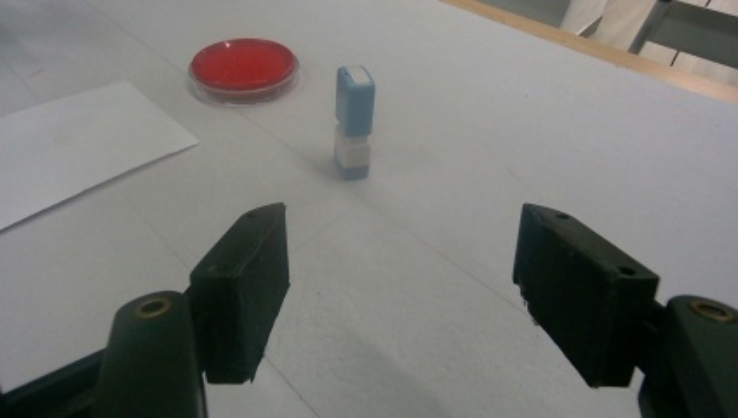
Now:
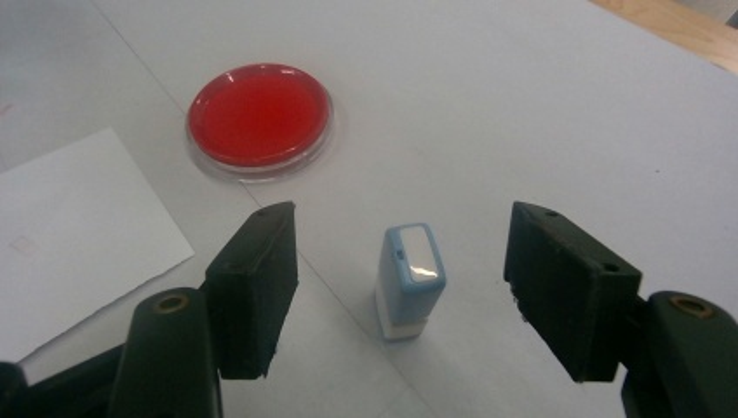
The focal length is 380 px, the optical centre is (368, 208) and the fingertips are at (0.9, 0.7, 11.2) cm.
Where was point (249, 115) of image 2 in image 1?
[235, 64]
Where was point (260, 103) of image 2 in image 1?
[243, 59]
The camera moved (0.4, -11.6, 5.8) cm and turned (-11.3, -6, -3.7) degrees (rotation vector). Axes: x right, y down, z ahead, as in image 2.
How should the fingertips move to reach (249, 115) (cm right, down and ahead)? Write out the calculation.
Same point in image 1: (235, 64)
Lens distortion: small
Without the rotation = (235, 64) rotated by (11.3, 6, 3.7) degrees = (280, -32)
Disparity in y = -32 - 115 = -147 px
Pixels from centre = -32 - 208 = -240 px
Depth = (focal length * move down - pixels from centre * move ahead) / disparity = (380 * (-11.6) - (-240) * 5.8) / (-147) = (-4408 - (-1392)) / (-147) = -3016 / (-147) = 20.5 cm
Right of the camera = (x - centre x) * depth / focal length = (249 - 368) * 20.5 / 380 = -6.4 cm
Down from the camera = (y - centre y) * depth / focal length = (115 - 208) * 20.5 / 380 = -5.0 cm
Offset = (right, down, depth) - fingertips = (-6.4, -5.0, 20.5) - (0.9, 0.7, 11.2) = (-7.3, -5.7, 9.3) cm
Between the fingers? no
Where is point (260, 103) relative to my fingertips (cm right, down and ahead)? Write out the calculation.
Same point in image 1: (243, 59)
Lens distortion: small
Without the rotation = (243, 59) rotated by (11.3, 6, 3.7) degrees = (288, -37)
Disparity in y = -37 - 103 = -140 px
Pixels from centre = -37 - 208 = -245 px
Depth = (focal length * move down - pixels from centre * move ahead) / disparity = (380 * (-11.6) - (-245) * 5.8) / (-140) = (-4408 - (-1421)) / (-140) = -2987 / (-140) = 21.3 cm
Right of the camera = (x - centre x) * depth / focal length = (260 - 368) * 21.3 / 380 = -6.1 cm
Down from the camera = (y - centre y) * depth / focal length = (103 - 208) * 21.3 / 380 = -5.9 cm
Offset = (right, down, depth) - fingertips = (-6.1, -5.9, 21.3) - (0.9, 0.7, 11.2) = (-7.0, -6.6, 10.1) cm
Between the fingers? no
